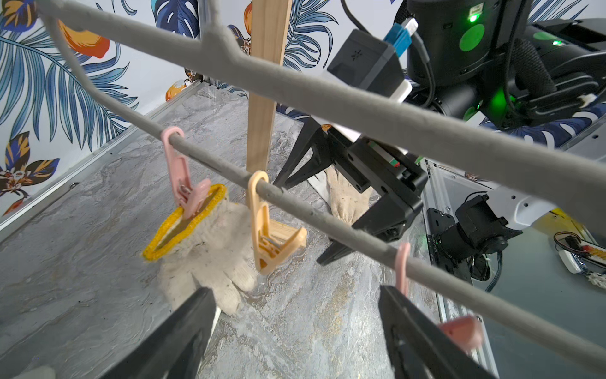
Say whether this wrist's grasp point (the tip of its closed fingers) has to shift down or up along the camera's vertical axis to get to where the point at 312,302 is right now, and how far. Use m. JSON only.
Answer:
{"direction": "down", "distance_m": 0.145}

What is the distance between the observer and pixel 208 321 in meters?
0.09

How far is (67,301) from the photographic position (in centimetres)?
28.4

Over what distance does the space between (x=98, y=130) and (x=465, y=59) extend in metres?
0.62

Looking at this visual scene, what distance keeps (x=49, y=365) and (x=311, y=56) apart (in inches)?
28.35

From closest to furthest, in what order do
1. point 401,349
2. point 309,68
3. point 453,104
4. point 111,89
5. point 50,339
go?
point 401,349 < point 453,104 < point 50,339 < point 111,89 < point 309,68

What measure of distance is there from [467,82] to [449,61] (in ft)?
0.12

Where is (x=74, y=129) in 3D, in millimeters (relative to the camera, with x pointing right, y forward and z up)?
(-422, 397, 87)

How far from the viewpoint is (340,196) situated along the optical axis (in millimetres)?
502

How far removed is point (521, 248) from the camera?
0.56 metres

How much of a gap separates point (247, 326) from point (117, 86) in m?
0.51

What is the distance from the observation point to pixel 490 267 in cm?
46.4

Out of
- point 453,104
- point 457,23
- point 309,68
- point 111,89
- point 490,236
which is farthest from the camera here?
point 309,68

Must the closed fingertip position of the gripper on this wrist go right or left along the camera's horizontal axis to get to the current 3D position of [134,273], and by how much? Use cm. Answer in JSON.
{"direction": "left", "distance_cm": 24.9}

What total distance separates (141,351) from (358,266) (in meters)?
0.41

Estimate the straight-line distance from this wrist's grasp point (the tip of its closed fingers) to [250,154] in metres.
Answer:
0.20

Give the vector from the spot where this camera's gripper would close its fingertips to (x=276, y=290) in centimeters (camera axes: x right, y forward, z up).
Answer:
(-3.8, 26.0, -12.4)

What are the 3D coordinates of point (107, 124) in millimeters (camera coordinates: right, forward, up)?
(-414, 459, 109)

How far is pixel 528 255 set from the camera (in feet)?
1.79

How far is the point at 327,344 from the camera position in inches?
12.82

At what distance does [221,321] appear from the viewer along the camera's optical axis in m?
0.31

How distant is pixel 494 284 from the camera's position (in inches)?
18.16

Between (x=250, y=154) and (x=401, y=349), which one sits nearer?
(x=401, y=349)

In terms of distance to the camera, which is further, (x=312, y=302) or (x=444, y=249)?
(x=444, y=249)

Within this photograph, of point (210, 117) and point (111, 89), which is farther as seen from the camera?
point (210, 117)

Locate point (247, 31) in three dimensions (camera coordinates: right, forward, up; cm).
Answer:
(-14.7, 61.3, 40.0)

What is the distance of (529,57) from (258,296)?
1.346 feet
